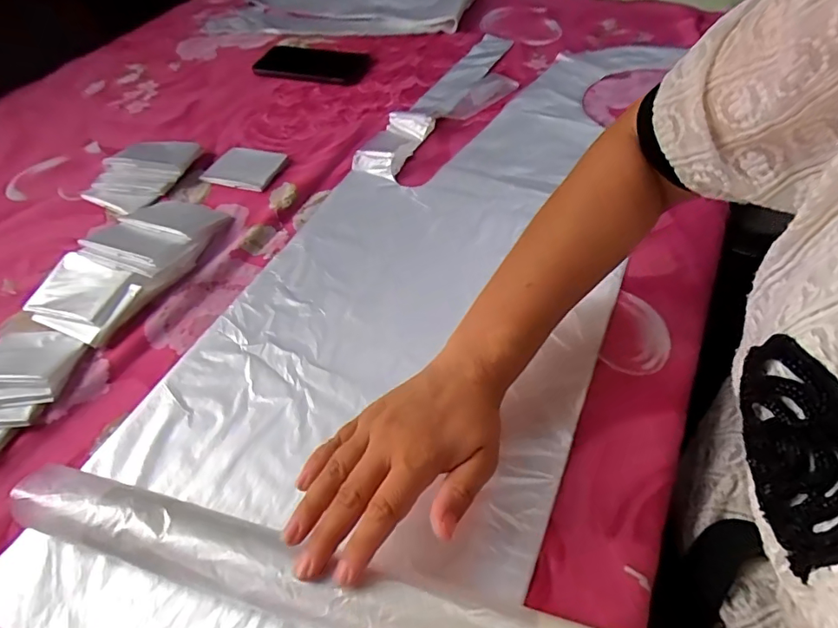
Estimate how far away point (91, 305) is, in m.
0.420
